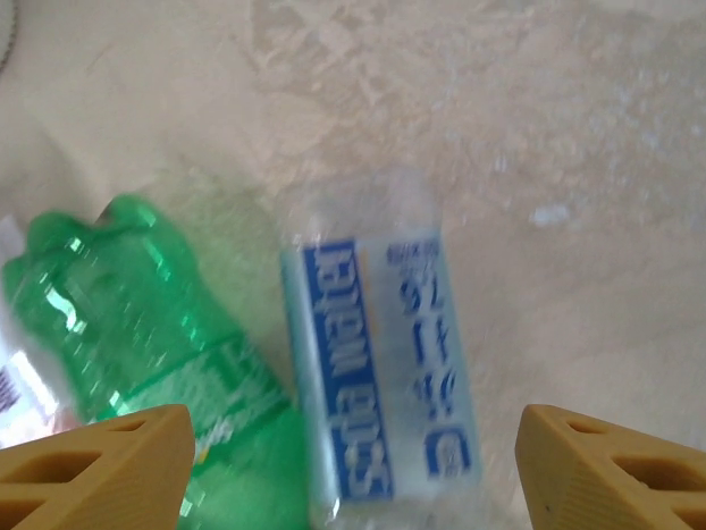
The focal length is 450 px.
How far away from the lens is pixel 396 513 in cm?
12.8

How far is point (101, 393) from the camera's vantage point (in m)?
0.134

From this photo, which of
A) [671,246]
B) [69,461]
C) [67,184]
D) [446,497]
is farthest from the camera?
[67,184]

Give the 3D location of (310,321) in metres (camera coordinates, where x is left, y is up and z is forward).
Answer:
(0.013, -0.017, 0.135)

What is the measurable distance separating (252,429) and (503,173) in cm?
14.1

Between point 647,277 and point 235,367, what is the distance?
16.5 cm

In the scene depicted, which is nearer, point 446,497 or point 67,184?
point 446,497

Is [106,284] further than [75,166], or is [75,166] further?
[75,166]

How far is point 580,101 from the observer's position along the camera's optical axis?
0.192 metres

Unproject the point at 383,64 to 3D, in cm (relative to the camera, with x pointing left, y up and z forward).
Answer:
(-1.4, 9.0, 20.0)

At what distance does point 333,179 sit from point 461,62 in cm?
7.7

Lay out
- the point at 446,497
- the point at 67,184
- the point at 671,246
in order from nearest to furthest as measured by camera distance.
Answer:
the point at 446,497, the point at 671,246, the point at 67,184

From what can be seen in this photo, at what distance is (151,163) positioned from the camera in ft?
0.667

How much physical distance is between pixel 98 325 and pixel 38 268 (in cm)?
3.1

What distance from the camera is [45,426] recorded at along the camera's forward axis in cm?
15.3

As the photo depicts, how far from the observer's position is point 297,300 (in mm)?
137

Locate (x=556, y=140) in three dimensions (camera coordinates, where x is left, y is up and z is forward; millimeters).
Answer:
(-87, 53, 191)

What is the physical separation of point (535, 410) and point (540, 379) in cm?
10.3

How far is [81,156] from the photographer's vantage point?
0.677 feet

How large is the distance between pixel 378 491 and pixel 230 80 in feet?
0.593

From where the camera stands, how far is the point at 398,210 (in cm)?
13.8

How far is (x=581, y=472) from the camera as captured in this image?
6.9 centimetres

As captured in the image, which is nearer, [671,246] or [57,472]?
[57,472]
